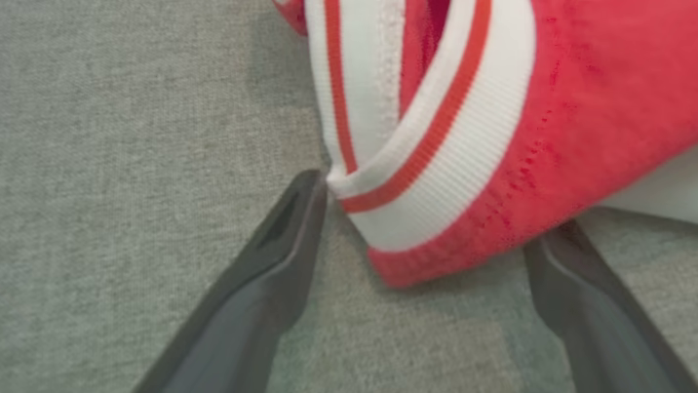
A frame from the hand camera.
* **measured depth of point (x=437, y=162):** 87 millimeters
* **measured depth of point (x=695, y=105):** 79 millimeters
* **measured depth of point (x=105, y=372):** 100 millimeters
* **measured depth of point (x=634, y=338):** 65 millimeters
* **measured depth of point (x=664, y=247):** 107 millimeters
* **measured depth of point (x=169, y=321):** 104 millimeters
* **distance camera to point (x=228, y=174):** 120 millimeters
